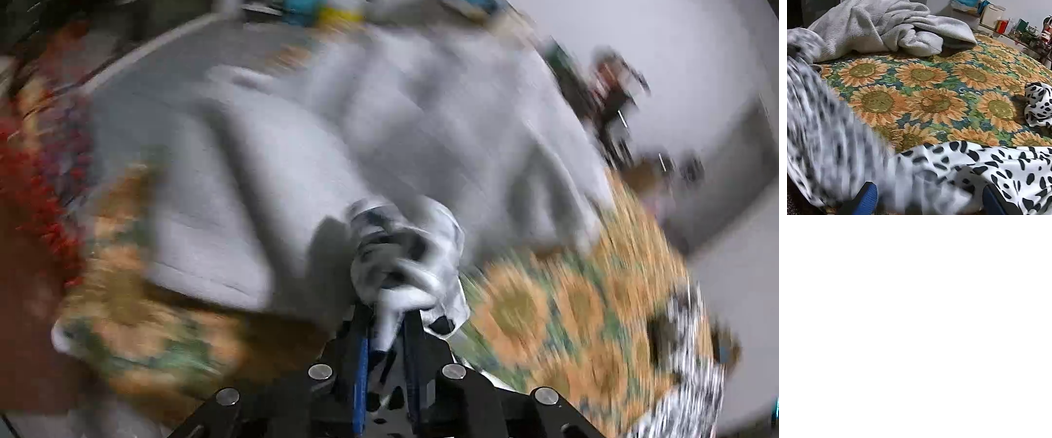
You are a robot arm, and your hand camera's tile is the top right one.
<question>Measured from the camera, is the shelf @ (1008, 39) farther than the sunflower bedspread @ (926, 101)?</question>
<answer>Yes</answer>
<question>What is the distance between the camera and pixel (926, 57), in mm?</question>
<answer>323</answer>
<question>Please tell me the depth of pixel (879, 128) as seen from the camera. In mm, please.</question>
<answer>193</answer>
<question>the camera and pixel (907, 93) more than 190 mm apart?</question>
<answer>Yes</answer>
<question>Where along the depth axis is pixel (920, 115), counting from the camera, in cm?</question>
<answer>21</answer>
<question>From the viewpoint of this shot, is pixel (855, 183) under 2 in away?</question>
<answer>No</answer>
